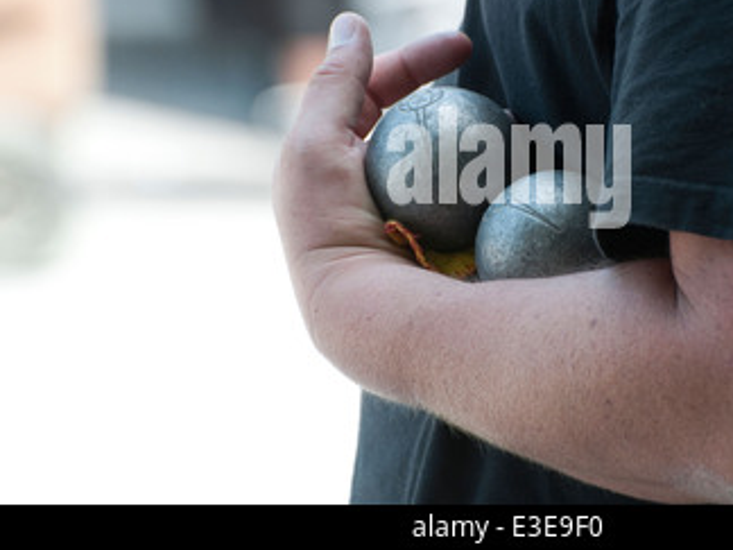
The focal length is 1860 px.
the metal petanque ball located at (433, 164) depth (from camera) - 89 cm
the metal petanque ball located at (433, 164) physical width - 7 cm
